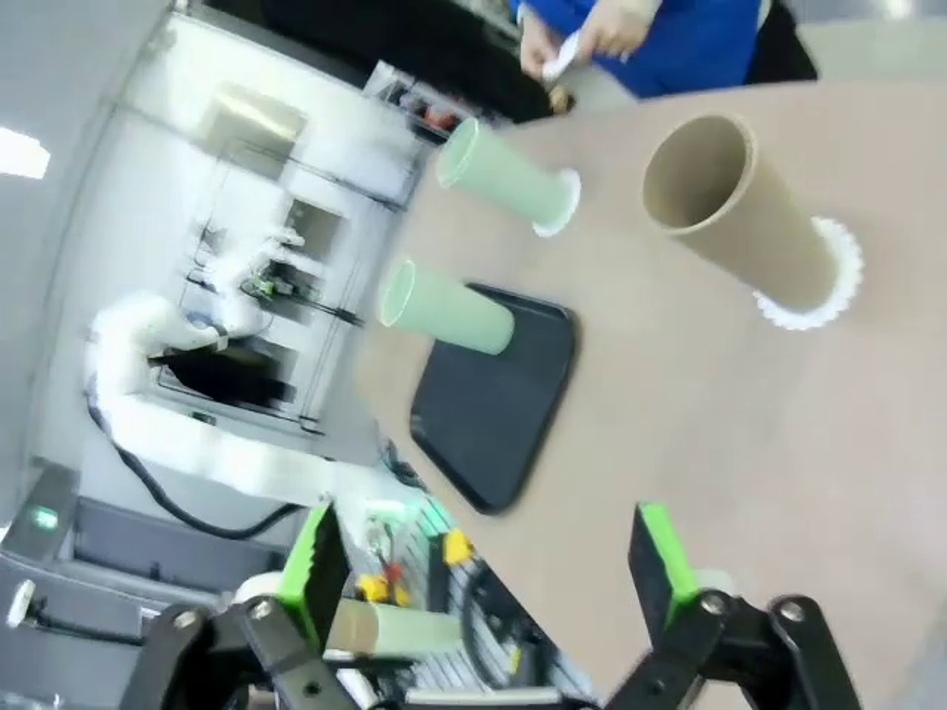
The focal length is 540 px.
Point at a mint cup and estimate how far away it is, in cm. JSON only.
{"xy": [422, 302], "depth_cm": 61.6}
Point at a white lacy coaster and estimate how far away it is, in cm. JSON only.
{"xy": [839, 240], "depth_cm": 34.0}
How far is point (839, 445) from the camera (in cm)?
30.9
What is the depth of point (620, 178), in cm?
59.1
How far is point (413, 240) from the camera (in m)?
1.117
